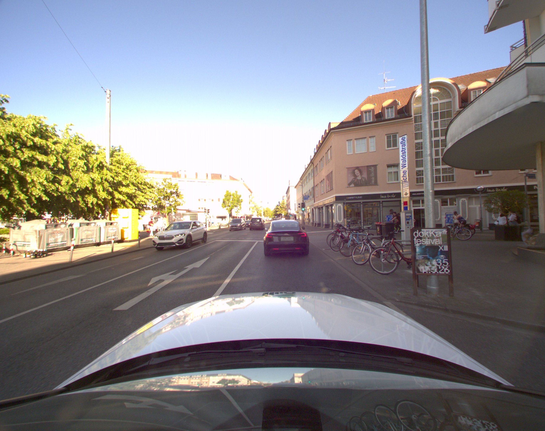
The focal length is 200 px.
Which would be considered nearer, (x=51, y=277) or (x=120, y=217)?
(x=51, y=277)

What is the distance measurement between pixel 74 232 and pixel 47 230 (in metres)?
1.31

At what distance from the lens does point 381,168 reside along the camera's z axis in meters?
21.1

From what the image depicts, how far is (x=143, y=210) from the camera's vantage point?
59.5 ft

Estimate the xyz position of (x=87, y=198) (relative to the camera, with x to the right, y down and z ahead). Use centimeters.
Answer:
(-1167, -96, 1259)

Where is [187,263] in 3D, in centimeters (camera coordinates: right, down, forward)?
(-313, 171, 715)

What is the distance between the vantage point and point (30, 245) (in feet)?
31.0

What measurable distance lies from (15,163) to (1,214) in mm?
2351

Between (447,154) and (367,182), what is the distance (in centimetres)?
1453

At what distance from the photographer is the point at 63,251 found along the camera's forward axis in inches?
416

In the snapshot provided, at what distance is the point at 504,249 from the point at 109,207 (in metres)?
21.4

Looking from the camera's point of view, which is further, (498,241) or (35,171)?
(498,241)

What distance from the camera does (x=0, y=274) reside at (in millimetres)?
6421

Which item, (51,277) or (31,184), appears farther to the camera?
(31,184)

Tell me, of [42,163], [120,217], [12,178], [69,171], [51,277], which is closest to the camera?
[51,277]

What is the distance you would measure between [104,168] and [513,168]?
2358cm

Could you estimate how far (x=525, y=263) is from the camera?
561 cm

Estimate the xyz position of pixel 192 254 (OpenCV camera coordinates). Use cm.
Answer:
(-380, 179, 919)

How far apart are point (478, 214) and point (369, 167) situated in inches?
405

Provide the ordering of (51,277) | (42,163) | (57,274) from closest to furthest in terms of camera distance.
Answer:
1. (51,277)
2. (57,274)
3. (42,163)

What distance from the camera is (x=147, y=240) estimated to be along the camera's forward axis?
53.0ft

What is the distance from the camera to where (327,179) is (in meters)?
26.1

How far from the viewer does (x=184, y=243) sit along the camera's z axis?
36.6 feet
